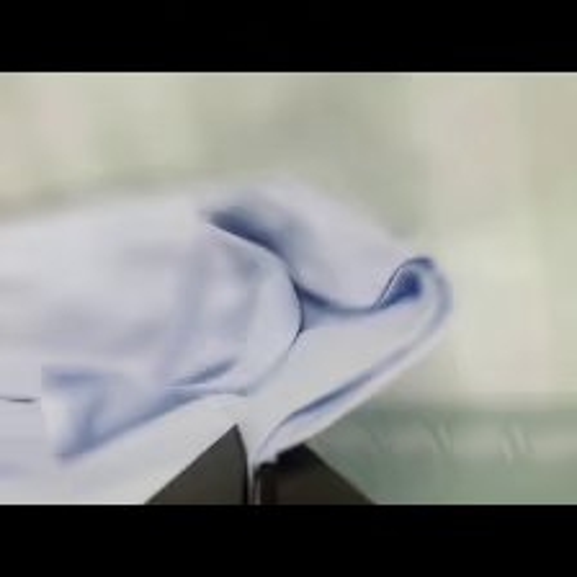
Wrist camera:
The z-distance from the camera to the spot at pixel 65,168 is 330 mm.
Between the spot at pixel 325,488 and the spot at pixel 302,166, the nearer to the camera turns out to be the spot at pixel 325,488.
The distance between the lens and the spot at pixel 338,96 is 261 mm.
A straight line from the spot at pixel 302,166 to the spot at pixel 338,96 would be 35 mm long.
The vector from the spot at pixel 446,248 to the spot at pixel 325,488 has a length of 161 mm.
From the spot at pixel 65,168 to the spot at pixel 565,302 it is 260 mm.
